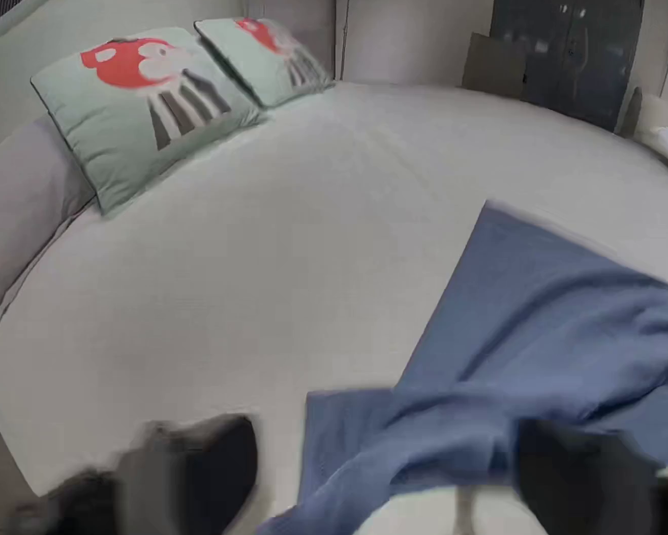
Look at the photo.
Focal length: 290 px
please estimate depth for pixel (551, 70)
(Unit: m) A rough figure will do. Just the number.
1.69
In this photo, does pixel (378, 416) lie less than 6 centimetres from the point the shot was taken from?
No
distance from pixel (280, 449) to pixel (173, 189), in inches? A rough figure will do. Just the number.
15
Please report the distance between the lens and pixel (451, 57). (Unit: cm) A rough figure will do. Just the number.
197
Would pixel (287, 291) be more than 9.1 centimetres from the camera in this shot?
Yes
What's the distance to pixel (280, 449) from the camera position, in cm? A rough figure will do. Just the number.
14
